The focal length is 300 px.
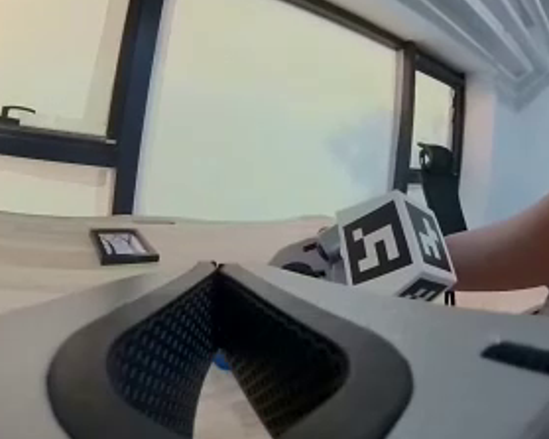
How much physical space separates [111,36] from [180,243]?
832 millimetres

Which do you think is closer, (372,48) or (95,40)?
(95,40)

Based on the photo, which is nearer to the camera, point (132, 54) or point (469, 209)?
point (132, 54)

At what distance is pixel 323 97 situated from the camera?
1511 mm

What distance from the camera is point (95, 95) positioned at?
35.47 inches

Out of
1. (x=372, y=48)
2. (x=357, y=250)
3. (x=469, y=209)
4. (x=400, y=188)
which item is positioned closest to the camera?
(x=357, y=250)

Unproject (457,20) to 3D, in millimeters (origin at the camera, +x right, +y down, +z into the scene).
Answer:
(1319, -1220, 1615)

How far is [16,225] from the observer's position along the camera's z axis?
1.746 ft

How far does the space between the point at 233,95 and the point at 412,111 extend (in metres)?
1.291

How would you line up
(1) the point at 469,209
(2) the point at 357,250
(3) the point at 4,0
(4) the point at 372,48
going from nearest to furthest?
1. (2) the point at 357,250
2. (3) the point at 4,0
3. (4) the point at 372,48
4. (1) the point at 469,209

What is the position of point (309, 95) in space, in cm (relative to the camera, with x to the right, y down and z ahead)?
(19.9, -62.4, 145.5)

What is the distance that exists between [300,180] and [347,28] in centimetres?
92.1

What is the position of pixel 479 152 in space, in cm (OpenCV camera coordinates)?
(169.2, -43.7, 226.3)

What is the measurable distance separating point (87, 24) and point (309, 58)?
1.087 metres

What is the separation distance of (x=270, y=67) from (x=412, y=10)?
86.0 cm

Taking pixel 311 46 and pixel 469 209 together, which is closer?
pixel 311 46

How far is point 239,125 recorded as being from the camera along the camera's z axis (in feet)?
4.176

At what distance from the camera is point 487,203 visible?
7.444 ft

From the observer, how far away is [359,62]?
5.249 feet

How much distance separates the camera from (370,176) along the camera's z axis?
187.9 cm

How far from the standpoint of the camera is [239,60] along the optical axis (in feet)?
3.874

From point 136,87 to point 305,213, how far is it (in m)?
1.076

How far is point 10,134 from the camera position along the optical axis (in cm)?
73.9
